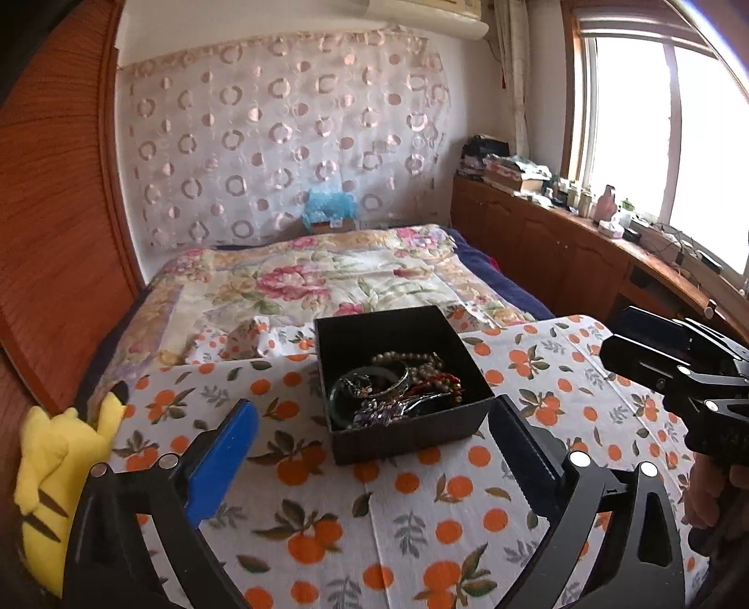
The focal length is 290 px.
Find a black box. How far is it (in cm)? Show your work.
Location: (347, 343)
Edge pixels: (323, 393), (476, 365)
Apparent span = √((476 - 323)² + (393 - 365)²) = 156 px
Physical span ≈ 14.1 cm
Distance from the camera = focal length × physical span / apparent span = 290 × 14.1 / 156 = 26.2 cm
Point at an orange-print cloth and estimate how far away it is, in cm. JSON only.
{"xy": [433, 527], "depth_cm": 16.9}
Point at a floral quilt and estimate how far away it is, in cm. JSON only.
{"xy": [206, 301], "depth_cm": 91.2}
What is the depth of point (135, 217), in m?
1.419
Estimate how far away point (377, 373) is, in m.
0.270
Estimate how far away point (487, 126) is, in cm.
179.5
